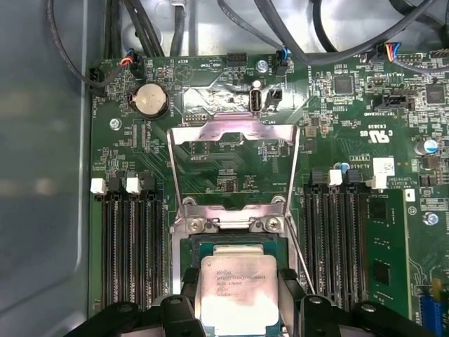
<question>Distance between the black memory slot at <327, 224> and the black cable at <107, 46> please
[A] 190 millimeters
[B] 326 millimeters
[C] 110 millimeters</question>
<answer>A</answer>
